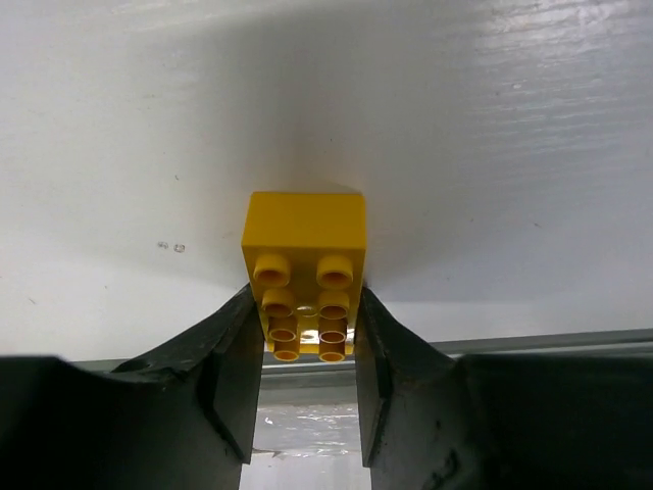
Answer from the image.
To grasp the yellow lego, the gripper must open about 3.0cm.
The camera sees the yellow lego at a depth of 10.1cm.
